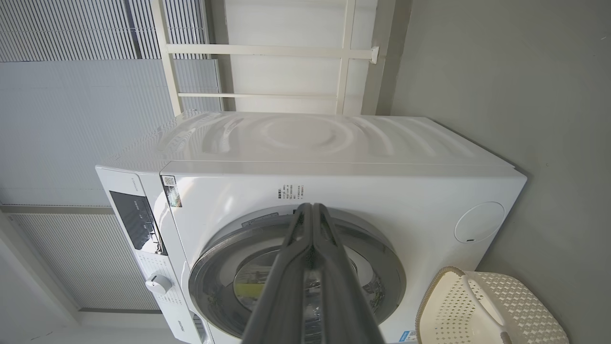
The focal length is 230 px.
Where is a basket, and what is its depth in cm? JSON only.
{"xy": [506, 301], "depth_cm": 36.2}
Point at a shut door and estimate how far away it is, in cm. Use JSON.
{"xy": [215, 272], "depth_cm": 43.2}
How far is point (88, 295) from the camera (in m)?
1.59
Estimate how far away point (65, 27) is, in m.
0.87
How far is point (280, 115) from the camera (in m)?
0.66
